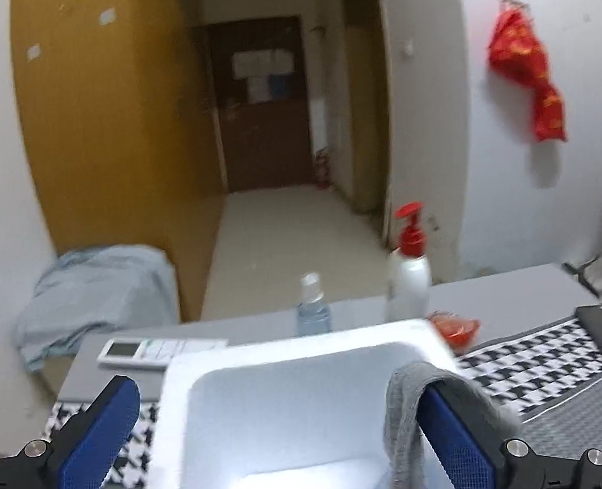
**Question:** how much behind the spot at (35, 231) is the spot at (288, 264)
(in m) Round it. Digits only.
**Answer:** 1.14

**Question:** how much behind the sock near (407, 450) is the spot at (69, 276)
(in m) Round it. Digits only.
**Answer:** 1.02

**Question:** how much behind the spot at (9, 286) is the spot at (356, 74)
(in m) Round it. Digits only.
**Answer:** 1.57

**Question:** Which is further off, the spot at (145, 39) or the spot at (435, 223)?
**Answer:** spot at (435, 223)

